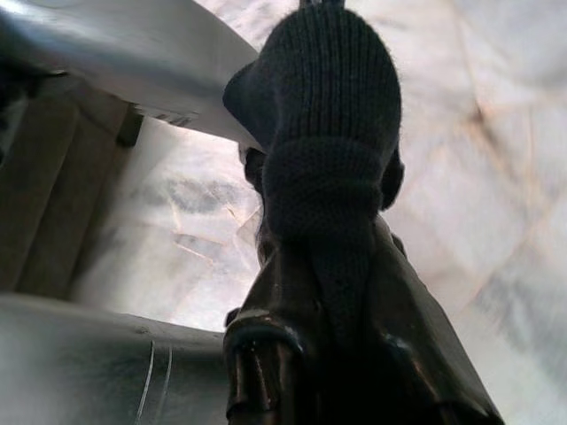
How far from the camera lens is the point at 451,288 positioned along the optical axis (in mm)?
682

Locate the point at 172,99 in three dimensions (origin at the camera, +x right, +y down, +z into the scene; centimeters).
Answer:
(-8.5, -8.4, 27.0)

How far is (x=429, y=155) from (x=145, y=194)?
699 millimetres

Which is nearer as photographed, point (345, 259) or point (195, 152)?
point (345, 259)

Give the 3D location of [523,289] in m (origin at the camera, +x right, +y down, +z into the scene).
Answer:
(0.437, 0.147, 0.647)

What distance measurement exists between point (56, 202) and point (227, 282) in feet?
1.434

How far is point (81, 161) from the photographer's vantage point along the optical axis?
849 mm

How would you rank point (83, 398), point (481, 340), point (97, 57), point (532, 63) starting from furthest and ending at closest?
point (532, 63) > point (481, 340) > point (97, 57) > point (83, 398)

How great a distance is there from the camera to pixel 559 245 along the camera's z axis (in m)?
0.653

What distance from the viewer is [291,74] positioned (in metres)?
0.070

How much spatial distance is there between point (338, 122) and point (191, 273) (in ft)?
2.645

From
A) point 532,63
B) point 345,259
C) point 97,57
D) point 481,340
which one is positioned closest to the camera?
point 345,259

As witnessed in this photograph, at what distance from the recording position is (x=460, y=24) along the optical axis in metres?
0.866

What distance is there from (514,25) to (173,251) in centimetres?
96.6

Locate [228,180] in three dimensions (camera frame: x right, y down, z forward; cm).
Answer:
(-13.9, -7.2, 87.8)

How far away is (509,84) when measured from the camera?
0.784 metres

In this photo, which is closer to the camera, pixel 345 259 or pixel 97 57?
pixel 345 259

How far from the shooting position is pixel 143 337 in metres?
0.197

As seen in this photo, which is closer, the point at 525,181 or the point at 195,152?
the point at 525,181

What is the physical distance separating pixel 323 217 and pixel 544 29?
1.032 metres

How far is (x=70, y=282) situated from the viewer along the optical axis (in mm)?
892

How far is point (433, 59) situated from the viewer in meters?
0.856

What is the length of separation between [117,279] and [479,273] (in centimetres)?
80.5
